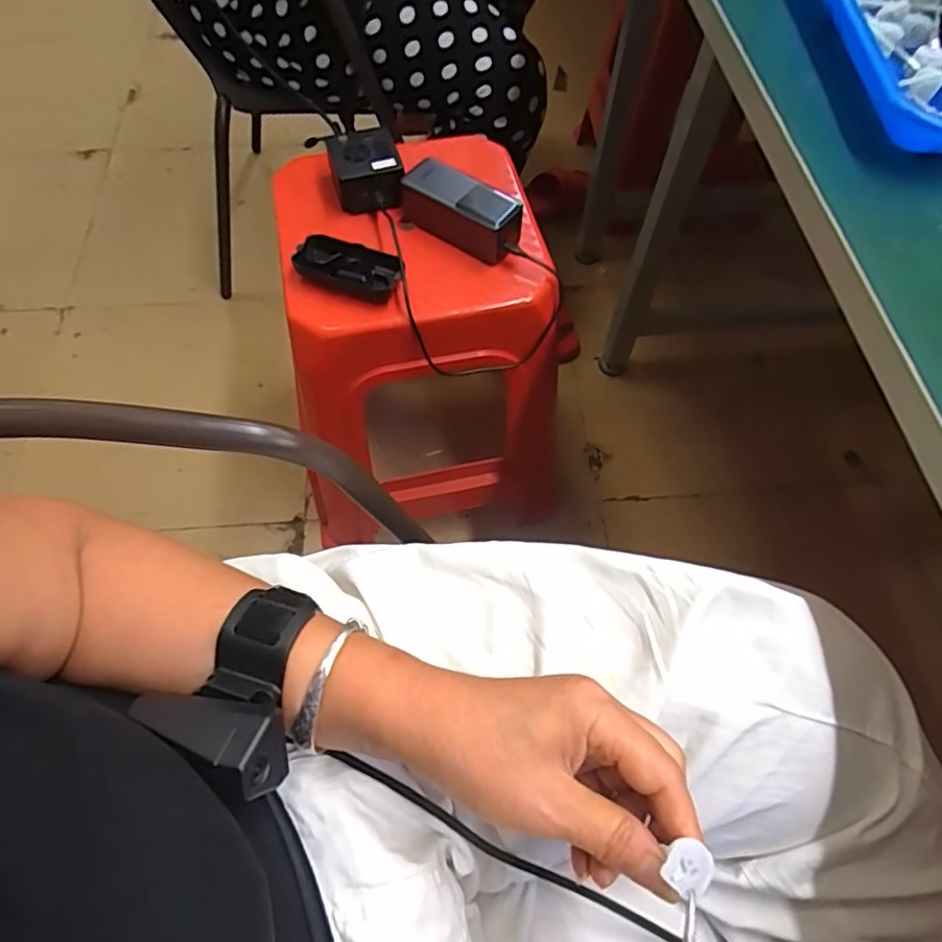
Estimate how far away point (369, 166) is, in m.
0.669
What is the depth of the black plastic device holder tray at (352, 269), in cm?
63.0
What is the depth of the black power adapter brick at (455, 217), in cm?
66.3
